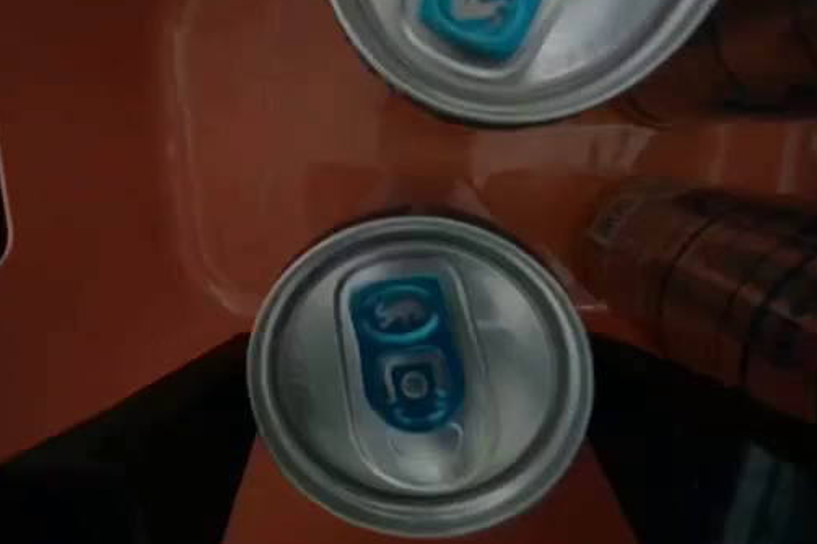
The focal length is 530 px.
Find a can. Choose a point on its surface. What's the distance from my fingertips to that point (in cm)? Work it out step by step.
Where the fingertips would meet: at (412, 357), depth ≈ 11.0 cm
Can: at (419, 350), depth ≈ 8.1 cm
Forward = object depth − fingertip depth = 8.1 − 11.0 = -2.9 cm
Right of the fingertips ≈ -0.2 cm
Down from the fingertips ≈ -0.6 cm
Distance = √(forward² + right² + down²) = √((-2.9)² + (-0.2)² + (-0.6)²) = 3.0 cm
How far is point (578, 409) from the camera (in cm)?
8.0
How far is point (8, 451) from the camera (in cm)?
13.3
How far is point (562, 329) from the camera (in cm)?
8.0
